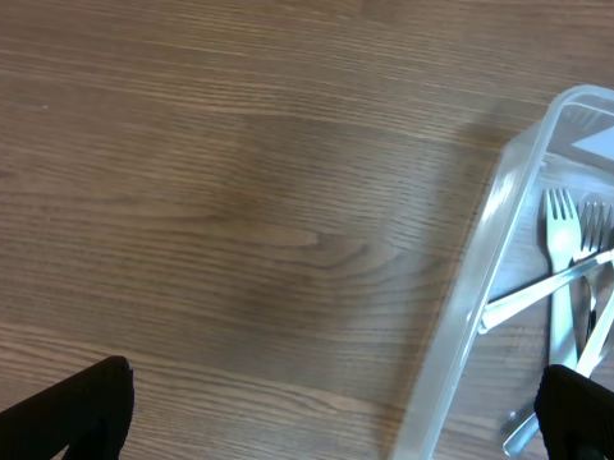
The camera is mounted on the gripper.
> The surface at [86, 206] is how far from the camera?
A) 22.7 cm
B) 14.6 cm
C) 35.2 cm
C) 35.2 cm
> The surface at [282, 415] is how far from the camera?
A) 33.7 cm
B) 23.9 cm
A) 33.7 cm
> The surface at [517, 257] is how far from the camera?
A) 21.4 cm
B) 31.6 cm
B) 31.6 cm
